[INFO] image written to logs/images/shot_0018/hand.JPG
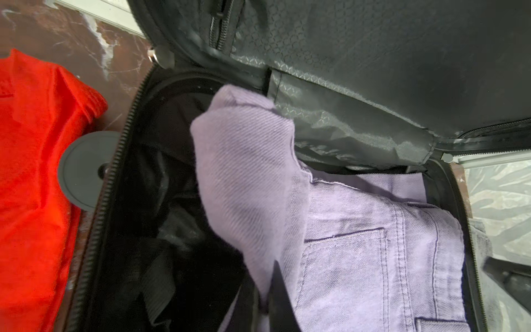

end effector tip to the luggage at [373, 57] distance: 15.1 cm
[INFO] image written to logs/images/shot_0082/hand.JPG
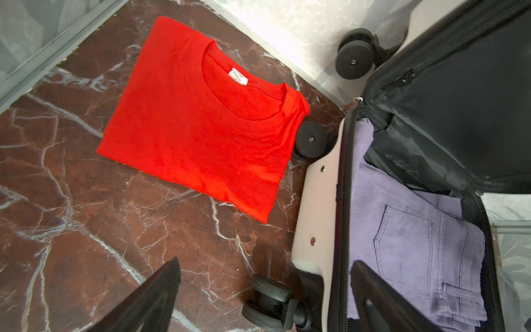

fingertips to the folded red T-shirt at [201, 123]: 21.7 cm
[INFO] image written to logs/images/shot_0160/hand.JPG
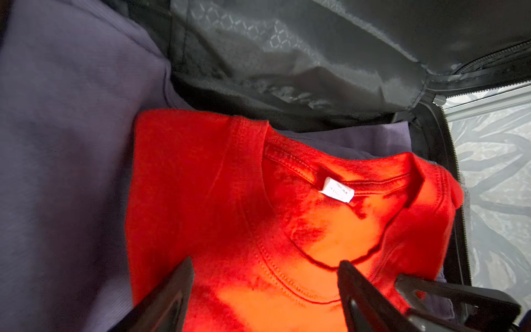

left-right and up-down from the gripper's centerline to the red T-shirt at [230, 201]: Left by 1.9 cm, up by 2.0 cm
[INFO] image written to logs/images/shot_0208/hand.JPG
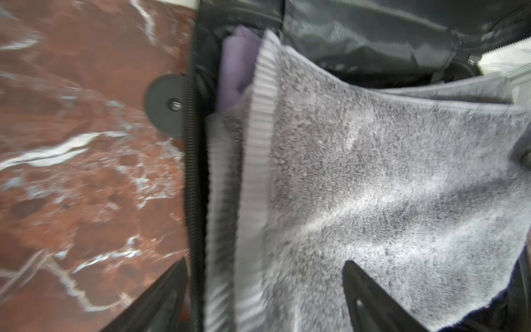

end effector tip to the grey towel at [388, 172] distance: 13.3 cm
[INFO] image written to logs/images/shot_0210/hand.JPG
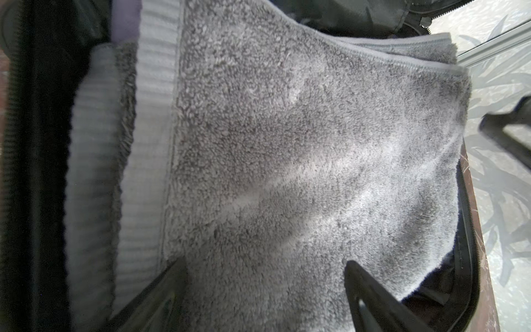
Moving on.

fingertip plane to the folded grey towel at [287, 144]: 4.1 cm
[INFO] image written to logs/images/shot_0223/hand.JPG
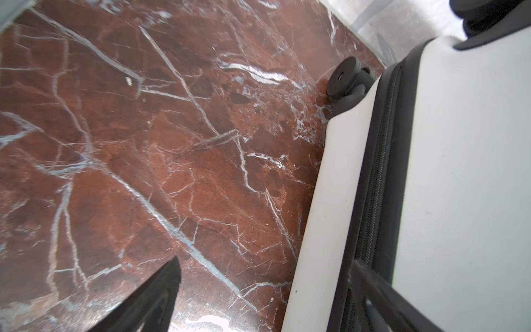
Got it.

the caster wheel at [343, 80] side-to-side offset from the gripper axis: Right by 11.7 cm
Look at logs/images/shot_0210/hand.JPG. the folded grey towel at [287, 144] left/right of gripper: Right
